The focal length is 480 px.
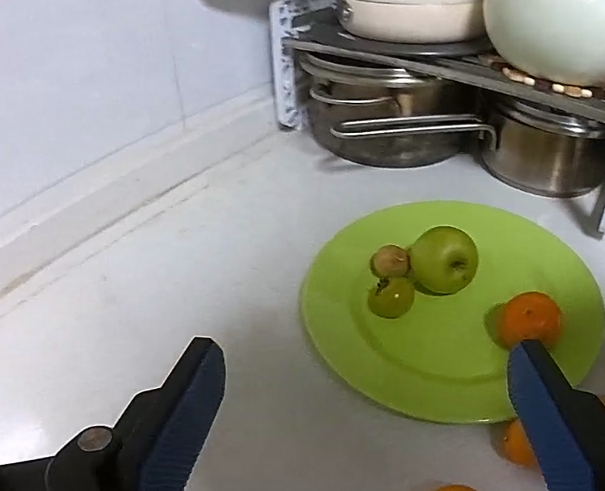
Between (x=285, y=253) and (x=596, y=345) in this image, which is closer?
(x=596, y=345)

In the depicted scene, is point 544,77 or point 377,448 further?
point 544,77

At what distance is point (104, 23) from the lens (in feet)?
1.258

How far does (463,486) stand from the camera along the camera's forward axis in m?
0.211

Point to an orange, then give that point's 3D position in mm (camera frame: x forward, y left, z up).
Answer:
(524, 319), at (278, -141, -49)

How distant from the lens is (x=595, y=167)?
41.7 centimetres

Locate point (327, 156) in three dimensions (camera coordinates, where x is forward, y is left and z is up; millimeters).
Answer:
(538, -28, 102)

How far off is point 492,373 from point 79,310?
0.325 meters

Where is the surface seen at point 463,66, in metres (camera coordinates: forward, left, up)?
(0.397, -0.146, 0.164)

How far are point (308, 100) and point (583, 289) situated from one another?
394 millimetres

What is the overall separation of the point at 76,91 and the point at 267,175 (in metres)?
0.224

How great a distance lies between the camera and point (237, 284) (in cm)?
38.4

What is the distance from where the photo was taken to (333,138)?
521 millimetres

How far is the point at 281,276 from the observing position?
0.387 m

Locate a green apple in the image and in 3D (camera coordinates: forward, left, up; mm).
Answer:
(443, 259), at (322, -98, -10)

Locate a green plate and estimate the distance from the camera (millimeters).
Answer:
(449, 377), 286 millimeters

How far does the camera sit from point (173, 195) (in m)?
0.499

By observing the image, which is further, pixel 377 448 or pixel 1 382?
pixel 1 382

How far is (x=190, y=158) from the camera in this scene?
20.09 inches

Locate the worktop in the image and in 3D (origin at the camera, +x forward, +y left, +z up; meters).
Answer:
[63,331], at (0.352, 0.198, -0.071)

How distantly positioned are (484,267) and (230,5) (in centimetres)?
38.2
